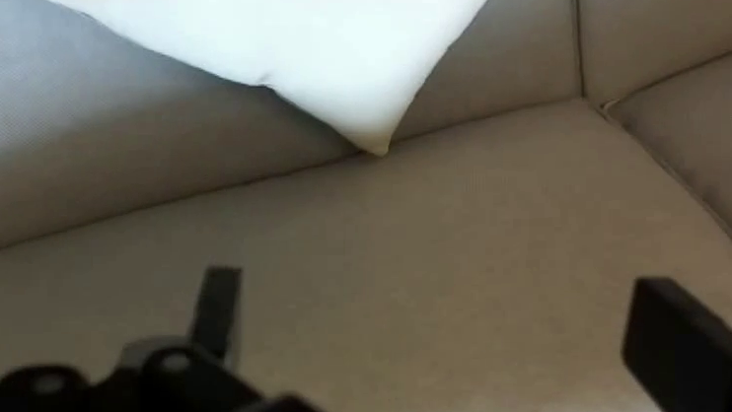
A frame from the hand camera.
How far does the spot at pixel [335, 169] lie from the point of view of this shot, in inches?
31.2in
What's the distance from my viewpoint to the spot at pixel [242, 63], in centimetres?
63.6cm
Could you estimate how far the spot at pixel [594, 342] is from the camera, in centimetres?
56.7cm
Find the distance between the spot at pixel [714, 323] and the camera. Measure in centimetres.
14.0cm
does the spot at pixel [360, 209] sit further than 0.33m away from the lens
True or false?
True
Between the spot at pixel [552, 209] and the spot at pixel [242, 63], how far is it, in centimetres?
31.4cm
